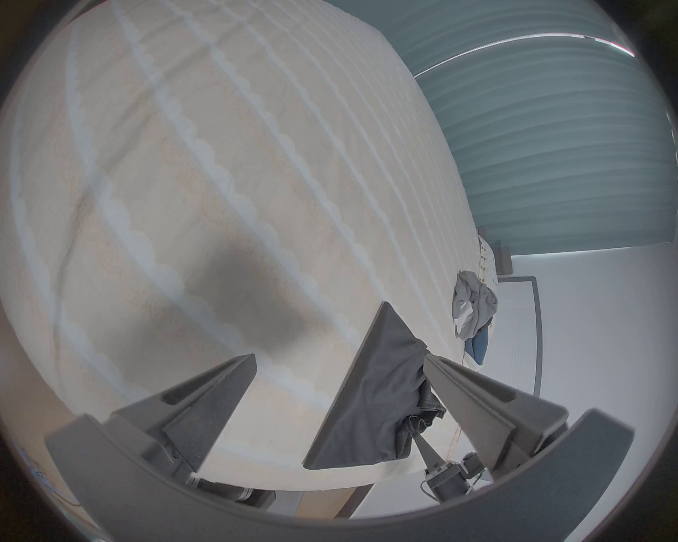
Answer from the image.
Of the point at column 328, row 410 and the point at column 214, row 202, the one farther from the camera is the point at column 328, row 410.
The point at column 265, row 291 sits 13.9 centimeters from the camera.
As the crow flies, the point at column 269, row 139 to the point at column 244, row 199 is 6.9 centimeters.
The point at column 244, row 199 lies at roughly 13.0 centimeters from the camera.
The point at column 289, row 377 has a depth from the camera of 14.5 centimeters.
